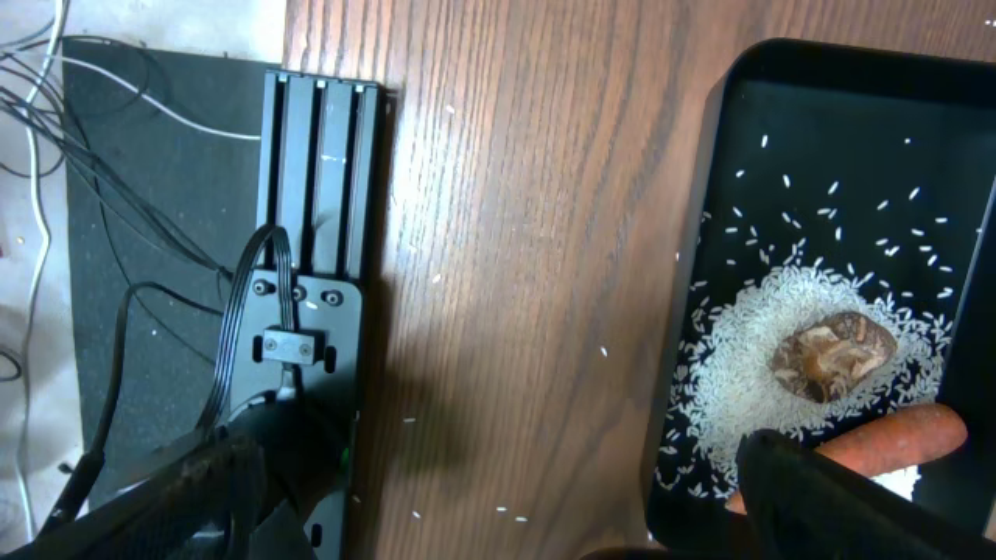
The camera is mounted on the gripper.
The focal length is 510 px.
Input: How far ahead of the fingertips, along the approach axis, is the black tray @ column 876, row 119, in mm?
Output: 213 mm
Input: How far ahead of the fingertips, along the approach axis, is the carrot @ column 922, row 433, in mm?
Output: 142 mm
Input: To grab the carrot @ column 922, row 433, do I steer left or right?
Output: right
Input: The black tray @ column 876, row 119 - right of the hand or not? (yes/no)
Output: yes
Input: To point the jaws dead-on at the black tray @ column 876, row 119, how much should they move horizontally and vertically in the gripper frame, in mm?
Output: right 204 mm, then up 32 mm
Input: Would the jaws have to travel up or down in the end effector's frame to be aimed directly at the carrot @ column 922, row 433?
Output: down
